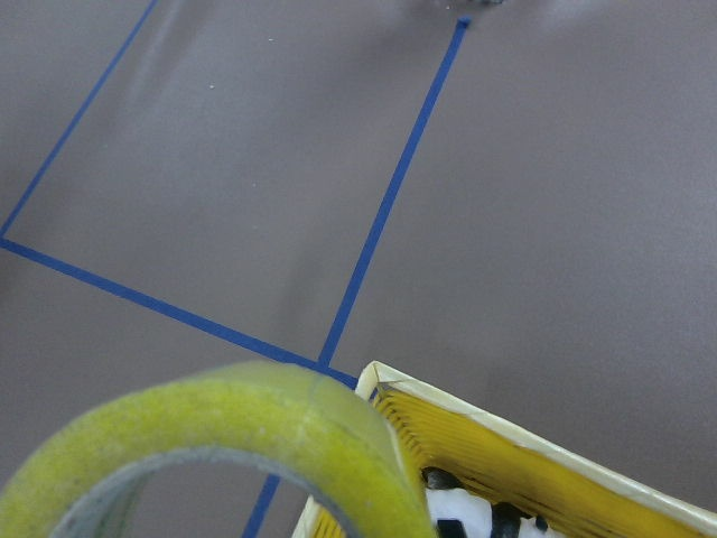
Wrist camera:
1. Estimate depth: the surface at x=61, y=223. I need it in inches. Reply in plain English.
About 21.0 inches.
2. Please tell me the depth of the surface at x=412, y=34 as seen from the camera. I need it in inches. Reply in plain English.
19.8 inches.
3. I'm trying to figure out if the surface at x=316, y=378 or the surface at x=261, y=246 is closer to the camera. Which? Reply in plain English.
the surface at x=316, y=378
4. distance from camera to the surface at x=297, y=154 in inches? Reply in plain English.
Around 19.1 inches.
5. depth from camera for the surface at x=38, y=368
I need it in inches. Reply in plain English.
Estimated at 18.4 inches.
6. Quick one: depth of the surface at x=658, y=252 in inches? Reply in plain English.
About 14.2 inches.
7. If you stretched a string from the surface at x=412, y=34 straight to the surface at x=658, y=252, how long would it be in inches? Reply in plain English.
Looks like 12.0 inches.
